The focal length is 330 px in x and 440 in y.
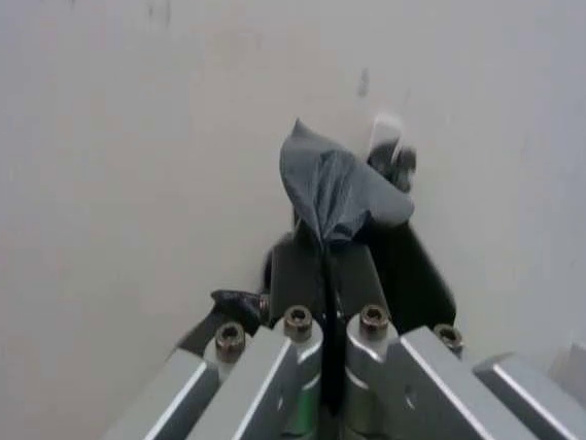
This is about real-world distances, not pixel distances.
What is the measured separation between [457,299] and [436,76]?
28.7cm

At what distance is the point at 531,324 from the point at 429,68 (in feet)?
1.407

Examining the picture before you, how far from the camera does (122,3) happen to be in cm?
39.3

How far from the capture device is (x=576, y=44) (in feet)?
1.878

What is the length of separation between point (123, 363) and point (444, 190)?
1.729 feet

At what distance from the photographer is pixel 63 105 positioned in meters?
0.391

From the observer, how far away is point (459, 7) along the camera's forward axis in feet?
1.667

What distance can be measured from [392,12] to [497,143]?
0.816 feet

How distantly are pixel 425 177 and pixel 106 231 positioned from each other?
47.1 centimetres

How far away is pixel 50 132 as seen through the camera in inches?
15.41

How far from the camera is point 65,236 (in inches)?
16.17

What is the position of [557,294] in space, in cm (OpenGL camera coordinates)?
(51.3, -10.8, -64.5)

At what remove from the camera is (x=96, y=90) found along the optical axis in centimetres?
39.8

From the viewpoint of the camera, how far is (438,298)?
0.518 metres

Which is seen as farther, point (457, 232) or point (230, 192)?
point (457, 232)

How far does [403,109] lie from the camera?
50.8cm

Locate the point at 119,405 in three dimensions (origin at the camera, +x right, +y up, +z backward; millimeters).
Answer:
(-246, -198, -458)

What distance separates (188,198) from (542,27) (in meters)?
0.594

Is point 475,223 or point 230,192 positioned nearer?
point 230,192

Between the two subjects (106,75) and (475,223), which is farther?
(475,223)

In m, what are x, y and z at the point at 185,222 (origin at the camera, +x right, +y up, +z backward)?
(-0.145, -0.002, -0.447)
